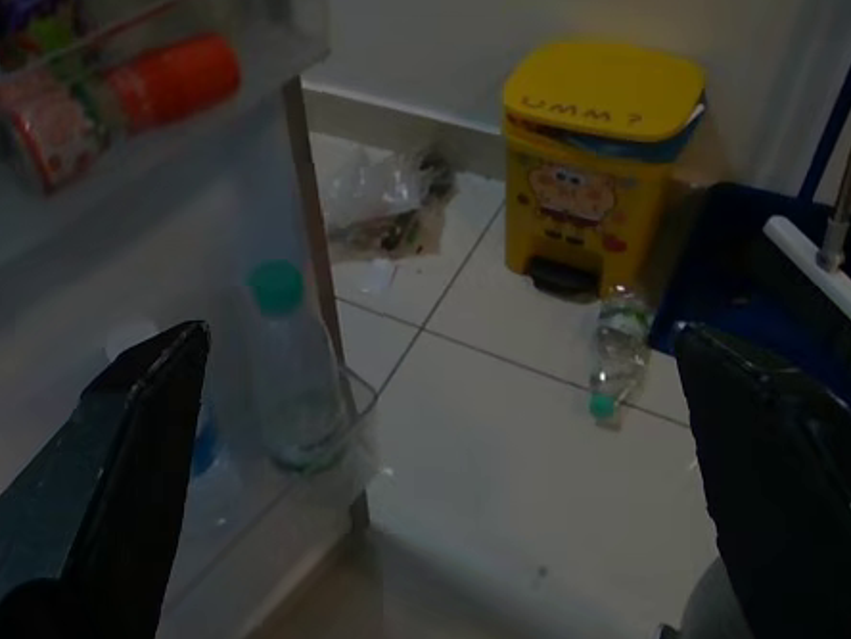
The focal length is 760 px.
Please state which is bigger in real life, the teal cap at (x=275, y=283) or the bottle.
[A] the teal cap
[B] the bottle

[B]

Considering only the vertical axis of the image, is the bottle down or up from the teal cap at (x=275, y=283)?
[A] up
[B] down

[B]

